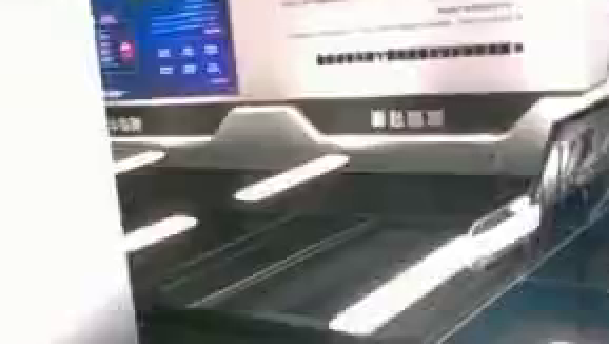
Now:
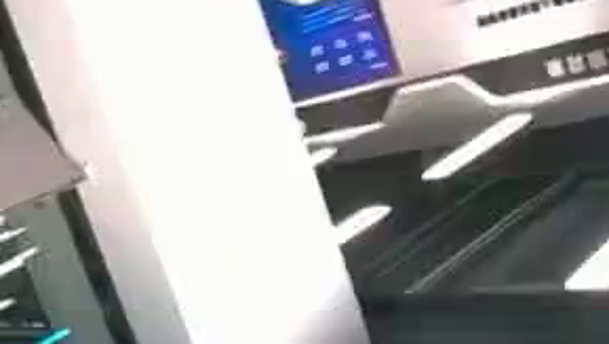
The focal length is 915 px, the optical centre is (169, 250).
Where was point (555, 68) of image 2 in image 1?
[378, 119]
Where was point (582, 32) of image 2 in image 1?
[407, 90]
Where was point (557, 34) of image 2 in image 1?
[385, 87]
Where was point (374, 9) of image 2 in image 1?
[224, 25]
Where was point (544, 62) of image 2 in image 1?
[370, 111]
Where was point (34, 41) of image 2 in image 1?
out of view
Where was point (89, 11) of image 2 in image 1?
out of view
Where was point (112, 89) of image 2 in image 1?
out of view
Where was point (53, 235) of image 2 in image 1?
out of view
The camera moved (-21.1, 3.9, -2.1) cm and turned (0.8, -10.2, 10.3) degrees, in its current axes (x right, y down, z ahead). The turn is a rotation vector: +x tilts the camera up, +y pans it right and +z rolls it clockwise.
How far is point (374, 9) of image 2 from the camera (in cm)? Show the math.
Same point in image 1: (224, 25)
Lens distortion: small
With the camera's turn undone = (224, 25) rotated by (-0.8, 10.2, -10.3) degrees = (348, 12)
Disparity in x = 348 - 374 = -26 px
Pixels from centre = 348 - 169 = 179 px
Depth = (focal length * move right - pixels from centre * move ahead) / disparity = (915 * (-21.1) - 179 * (-2.1)) / (-26) = (-19306.5 - (-375.9)) / (-26) = -18930.6 / (-26) = 728.1 cm
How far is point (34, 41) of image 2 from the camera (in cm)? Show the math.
Same point in image 1: out of view, so can't triangulate
Depth ≈ 342.2 cm
